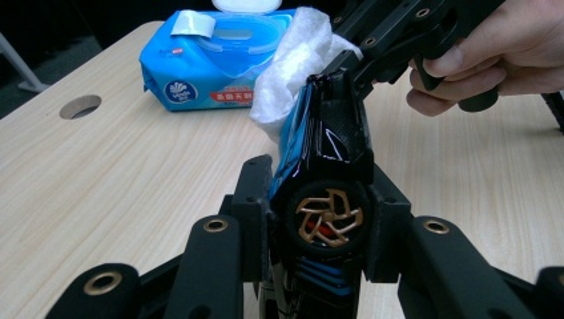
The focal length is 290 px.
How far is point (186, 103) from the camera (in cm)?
31.5
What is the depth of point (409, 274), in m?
0.070
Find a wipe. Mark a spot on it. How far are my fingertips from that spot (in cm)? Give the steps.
Where the fingertips would meet: at (306, 178), depth: about 11.4 cm
Wipe: at (297, 65), depth: about 12.2 cm
Ahead = object depth - fingertip depth = 12.2 - 11.4 = 0.8 cm
Right of the fingertips: about -0.3 cm
Down from the fingertips: about -4.7 cm
Total distance = sqrt(ahead^2 + right^2 + down^2) = sqrt(0.8^2 + (-0.3)^2 + (-4.7)^2) = 4.8 cm
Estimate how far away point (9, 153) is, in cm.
30.7
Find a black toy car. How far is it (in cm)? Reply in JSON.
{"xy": [329, 193], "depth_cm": 7.8}
